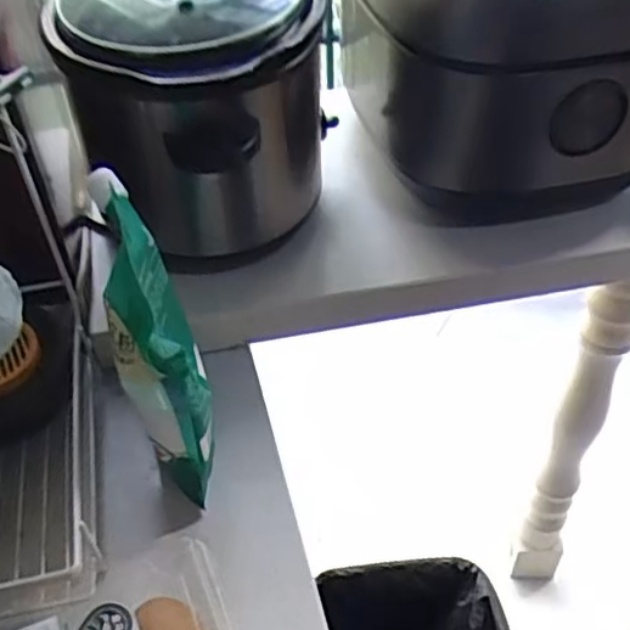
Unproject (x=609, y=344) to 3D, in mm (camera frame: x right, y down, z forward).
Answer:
(371, 38, 962)

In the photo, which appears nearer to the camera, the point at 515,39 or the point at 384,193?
the point at 515,39

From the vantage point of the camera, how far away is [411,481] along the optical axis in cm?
135.7

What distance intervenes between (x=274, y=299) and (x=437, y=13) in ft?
0.817

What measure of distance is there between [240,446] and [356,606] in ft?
1.643

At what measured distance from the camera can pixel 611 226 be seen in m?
0.713

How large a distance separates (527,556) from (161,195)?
1032 mm

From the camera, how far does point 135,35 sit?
51.4cm

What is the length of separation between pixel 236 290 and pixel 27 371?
176 millimetres

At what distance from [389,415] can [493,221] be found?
0.679 m

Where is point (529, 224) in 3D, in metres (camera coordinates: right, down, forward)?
(0.191, -0.080, 0.686)

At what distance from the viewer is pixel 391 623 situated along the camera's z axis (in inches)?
37.45

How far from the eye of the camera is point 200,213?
1.949ft

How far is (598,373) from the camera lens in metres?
1.006

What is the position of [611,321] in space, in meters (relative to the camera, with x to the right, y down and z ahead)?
(0.359, 0.009, 0.928)

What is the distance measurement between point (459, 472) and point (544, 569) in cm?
23.4

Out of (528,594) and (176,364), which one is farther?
(528,594)

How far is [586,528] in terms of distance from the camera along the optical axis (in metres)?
1.439

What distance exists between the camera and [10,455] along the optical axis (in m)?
0.513

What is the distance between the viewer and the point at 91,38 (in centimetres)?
53.1

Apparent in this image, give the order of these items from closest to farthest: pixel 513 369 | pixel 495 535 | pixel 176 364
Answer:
pixel 176 364 < pixel 513 369 < pixel 495 535

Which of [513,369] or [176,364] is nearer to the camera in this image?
[176,364]

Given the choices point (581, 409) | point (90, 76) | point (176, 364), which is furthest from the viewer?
point (581, 409)
